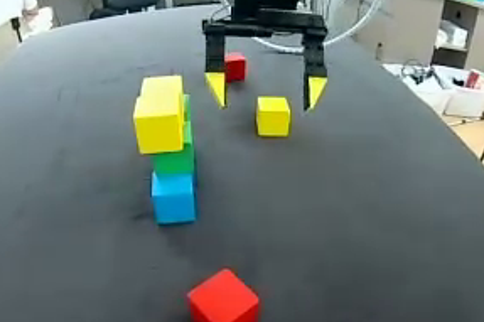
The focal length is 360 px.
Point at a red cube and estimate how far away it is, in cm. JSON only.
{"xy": [221, 304], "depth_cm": 19.4}
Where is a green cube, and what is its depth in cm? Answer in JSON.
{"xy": [177, 162], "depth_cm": 26.4}
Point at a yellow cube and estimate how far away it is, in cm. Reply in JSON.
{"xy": [159, 123], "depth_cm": 22.8}
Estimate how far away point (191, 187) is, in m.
0.26
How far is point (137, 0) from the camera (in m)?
1.83
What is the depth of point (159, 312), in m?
0.22
